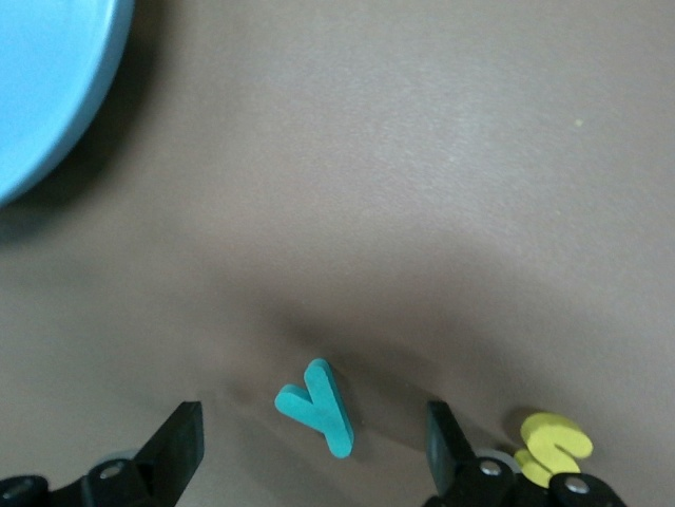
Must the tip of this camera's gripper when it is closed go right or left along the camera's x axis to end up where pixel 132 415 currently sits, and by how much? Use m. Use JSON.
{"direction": "left", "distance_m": 0.074}

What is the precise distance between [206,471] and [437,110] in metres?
0.161

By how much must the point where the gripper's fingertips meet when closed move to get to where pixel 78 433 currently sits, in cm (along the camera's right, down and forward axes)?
(-9.9, 1.1, 0.5)

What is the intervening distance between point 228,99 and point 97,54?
0.041 m

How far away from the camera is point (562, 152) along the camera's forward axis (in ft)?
0.428

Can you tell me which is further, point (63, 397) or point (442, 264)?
point (63, 397)

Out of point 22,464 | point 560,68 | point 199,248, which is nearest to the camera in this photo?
point 560,68

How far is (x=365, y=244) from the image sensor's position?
143 mm

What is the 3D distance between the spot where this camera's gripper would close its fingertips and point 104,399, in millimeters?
86

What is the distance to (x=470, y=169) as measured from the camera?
0.135 m

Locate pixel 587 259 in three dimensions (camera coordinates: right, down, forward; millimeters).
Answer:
(81, 0, 132)

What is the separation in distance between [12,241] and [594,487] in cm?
21.3

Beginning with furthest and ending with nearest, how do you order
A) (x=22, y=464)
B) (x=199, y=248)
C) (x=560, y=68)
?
(x=22, y=464), (x=199, y=248), (x=560, y=68)

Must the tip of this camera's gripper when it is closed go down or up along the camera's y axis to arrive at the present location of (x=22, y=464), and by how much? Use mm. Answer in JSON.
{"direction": "down", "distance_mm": 26}

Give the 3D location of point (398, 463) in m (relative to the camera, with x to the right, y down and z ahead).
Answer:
(0.021, 0.075, 0.149)

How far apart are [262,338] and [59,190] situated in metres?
0.098

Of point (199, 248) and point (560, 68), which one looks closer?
point (560, 68)

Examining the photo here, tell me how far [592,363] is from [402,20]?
0.130 meters

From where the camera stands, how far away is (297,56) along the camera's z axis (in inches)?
5.53

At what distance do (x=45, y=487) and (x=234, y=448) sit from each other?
0.226 ft

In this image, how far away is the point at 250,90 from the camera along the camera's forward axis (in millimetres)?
144

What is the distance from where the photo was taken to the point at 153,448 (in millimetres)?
118

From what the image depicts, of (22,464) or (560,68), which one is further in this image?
(22,464)

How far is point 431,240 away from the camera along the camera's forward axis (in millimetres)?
139

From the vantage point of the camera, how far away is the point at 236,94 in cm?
14.5

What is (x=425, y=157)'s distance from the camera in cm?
13.7

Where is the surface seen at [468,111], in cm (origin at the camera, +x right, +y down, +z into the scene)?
(4.2, -4.8, 13.4)
